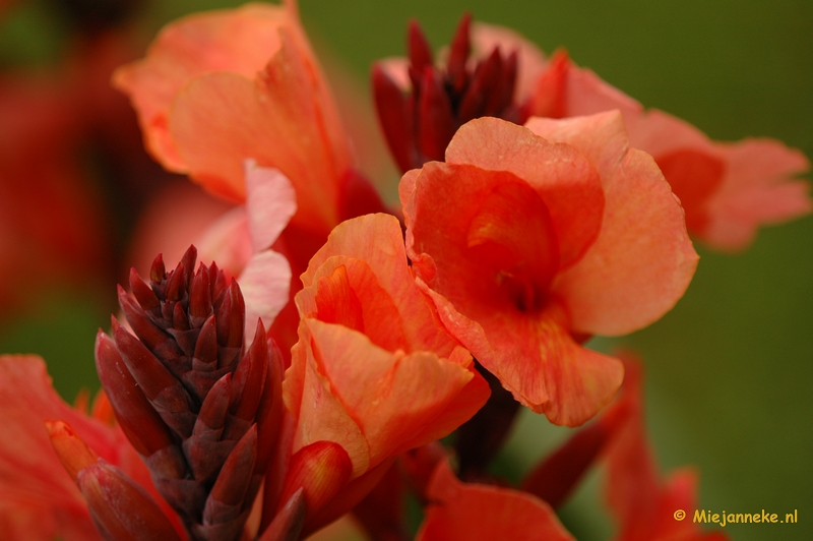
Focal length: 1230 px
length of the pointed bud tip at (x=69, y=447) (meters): 0.015
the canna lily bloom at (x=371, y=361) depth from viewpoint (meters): 0.275
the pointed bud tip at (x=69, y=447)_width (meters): 0.007
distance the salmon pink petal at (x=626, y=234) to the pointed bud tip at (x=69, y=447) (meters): 0.151
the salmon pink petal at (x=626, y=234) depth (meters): 0.308
